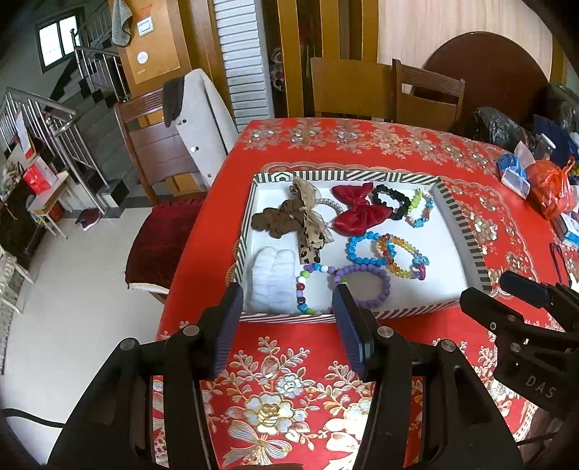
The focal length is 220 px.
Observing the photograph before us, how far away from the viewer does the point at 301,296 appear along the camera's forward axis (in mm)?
253

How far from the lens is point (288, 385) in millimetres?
196

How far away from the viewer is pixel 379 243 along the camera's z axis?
28.0 cm

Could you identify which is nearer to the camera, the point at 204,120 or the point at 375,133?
the point at 375,133

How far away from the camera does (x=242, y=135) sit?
524mm

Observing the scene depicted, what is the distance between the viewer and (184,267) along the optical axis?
0.971ft

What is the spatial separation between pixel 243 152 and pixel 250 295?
1.124 feet

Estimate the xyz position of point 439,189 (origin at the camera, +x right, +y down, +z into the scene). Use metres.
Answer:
(0.272, -0.084, 0.323)

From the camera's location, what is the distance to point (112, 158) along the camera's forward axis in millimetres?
1634

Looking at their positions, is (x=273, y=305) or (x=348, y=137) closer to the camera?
(x=273, y=305)

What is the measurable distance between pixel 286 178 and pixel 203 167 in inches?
23.10

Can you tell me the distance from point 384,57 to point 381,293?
43.05 inches

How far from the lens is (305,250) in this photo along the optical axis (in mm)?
282

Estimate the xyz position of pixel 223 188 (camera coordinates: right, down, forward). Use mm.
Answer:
(-118, -90, 397)

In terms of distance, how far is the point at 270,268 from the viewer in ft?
0.796

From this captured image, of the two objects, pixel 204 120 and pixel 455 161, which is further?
pixel 204 120

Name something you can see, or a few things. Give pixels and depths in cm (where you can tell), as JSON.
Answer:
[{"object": "red-clothed table", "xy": [362, 141], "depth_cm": 47.0}, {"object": "pale tiled floor", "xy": [72, 289]}, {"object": "railed staircase", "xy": [69, 119]}]

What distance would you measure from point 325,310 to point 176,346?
0.201 m
